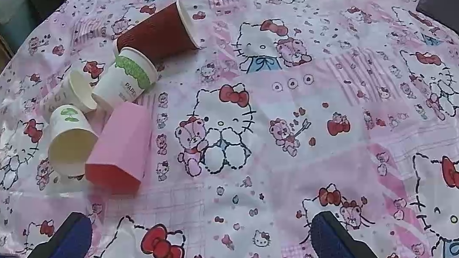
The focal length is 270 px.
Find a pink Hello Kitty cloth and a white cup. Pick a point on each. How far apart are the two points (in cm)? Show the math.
Pink Hello Kitty cloth: at (321, 93), depth ≈ 30.8 cm
White cup: at (132, 74), depth ≈ 34.5 cm
Difference across the image ≈ 24.7 cm
Depth difference = 34.5 - 30.8 = 3.7 cm
Total distance = √(difference across the image² + depth difference²) = √(24.7² + 3.7²) = 25.0 cm
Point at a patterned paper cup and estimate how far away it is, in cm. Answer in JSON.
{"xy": [165, 35], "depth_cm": 37.2}
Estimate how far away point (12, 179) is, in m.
0.32
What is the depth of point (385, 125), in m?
0.25
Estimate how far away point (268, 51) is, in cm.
38.1
